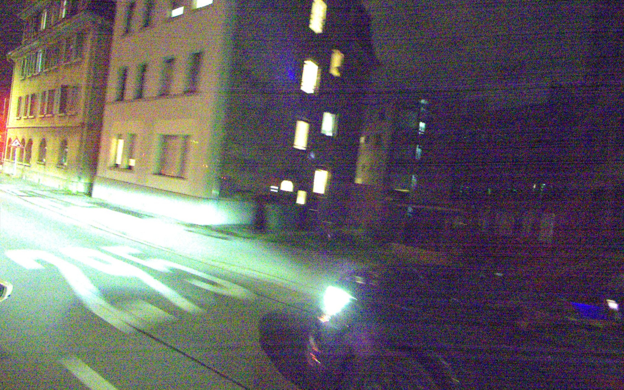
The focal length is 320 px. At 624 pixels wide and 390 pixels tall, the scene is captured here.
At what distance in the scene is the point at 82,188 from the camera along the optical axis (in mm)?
18610

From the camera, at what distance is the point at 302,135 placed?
56.3 feet

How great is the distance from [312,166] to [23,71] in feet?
86.7

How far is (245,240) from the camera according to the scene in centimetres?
922

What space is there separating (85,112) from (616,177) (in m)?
27.3

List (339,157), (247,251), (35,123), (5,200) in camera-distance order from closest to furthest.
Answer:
(247,251)
(5,200)
(339,157)
(35,123)

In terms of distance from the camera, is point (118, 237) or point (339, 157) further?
point (339, 157)

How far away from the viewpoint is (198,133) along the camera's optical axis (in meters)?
11.7

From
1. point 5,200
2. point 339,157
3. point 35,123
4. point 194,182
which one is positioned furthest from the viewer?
point 35,123

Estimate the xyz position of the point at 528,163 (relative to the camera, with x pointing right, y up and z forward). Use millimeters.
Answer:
(30887, 5542, 46014)

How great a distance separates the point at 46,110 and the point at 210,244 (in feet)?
71.0

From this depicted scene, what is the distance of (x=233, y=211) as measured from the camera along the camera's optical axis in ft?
40.8

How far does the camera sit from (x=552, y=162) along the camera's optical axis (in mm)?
49662

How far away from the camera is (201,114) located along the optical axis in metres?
11.7

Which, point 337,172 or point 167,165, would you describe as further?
point 337,172

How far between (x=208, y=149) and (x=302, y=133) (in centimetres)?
659

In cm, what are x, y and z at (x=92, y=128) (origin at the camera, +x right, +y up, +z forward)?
(-1282, 420, 1864)

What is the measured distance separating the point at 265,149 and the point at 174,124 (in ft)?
12.1

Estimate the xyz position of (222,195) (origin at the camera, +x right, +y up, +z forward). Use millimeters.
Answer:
(-3416, 285, 11996)

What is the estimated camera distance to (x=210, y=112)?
11.4 meters

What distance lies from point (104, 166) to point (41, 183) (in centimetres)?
972

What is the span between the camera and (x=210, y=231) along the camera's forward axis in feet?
34.0

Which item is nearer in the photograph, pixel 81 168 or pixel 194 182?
pixel 194 182
